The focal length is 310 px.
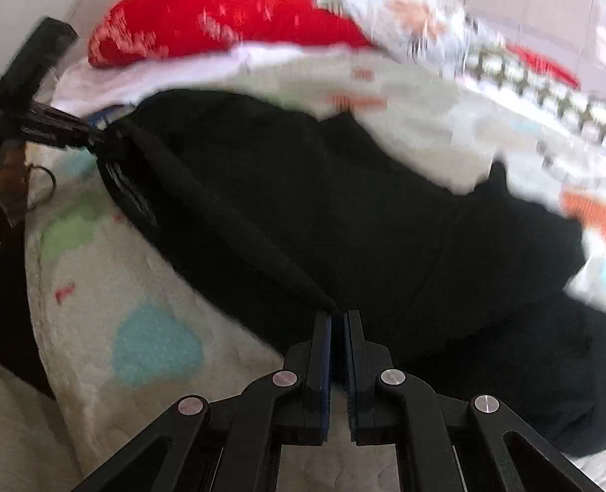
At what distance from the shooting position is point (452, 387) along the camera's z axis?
118 millimetres

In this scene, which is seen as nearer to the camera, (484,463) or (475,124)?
(484,463)

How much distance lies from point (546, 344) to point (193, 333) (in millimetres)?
190

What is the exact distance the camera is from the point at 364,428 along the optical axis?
0.206ft

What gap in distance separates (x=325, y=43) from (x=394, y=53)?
0.205 metres

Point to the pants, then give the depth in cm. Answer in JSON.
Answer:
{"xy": [376, 220], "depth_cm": 18.6}

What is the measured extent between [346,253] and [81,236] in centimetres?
21.1

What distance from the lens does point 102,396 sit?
0.119m

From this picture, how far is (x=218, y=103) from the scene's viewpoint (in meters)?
0.312

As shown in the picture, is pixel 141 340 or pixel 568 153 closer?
pixel 141 340

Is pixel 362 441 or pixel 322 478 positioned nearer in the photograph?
pixel 362 441

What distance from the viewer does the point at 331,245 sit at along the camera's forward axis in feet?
0.570

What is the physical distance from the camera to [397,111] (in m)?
0.366

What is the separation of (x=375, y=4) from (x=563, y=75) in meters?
0.831

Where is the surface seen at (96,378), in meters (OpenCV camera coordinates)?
(-0.114, 0.071, 0.126)

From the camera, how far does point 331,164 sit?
0.235 m

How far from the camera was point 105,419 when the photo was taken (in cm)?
11.1

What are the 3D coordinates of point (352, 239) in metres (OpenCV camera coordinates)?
(0.029, -0.004, 0.176)
